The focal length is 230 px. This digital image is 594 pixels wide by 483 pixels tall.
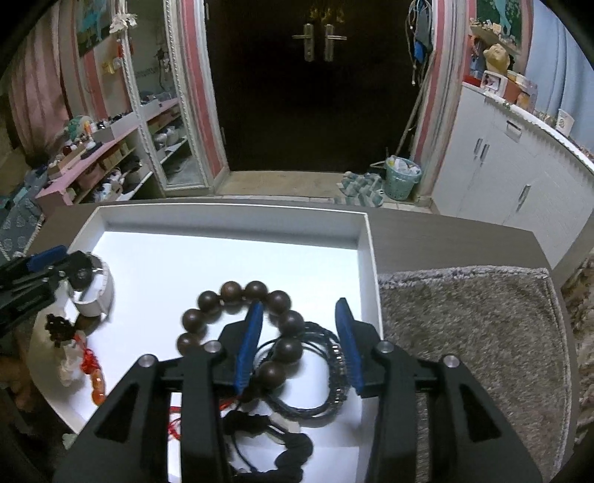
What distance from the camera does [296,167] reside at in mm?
1736

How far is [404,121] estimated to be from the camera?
1.326m

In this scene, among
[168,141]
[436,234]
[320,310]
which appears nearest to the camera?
[320,310]

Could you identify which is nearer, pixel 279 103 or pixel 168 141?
pixel 279 103

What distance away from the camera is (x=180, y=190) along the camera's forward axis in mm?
1566

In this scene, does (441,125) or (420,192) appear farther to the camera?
(420,192)

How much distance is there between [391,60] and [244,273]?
158.0 cm

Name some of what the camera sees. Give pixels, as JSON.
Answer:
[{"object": "dark cord bracelet", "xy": [327, 405]}, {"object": "brown wooden bead bracelet", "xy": [237, 292]}]

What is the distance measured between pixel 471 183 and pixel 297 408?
4.205 feet

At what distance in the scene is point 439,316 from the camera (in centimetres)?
16.5

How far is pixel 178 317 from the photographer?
0.166 m

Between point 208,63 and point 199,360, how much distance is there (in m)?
1.722

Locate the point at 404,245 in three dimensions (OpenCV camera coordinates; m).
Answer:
(0.113, 0.002, 0.223)

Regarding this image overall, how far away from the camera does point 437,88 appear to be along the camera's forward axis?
3.170 ft

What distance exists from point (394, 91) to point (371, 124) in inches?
12.01

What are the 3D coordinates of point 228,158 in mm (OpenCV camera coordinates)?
(-567, -698, 1718)

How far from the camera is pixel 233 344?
0.265 ft

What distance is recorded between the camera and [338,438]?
0.357 feet
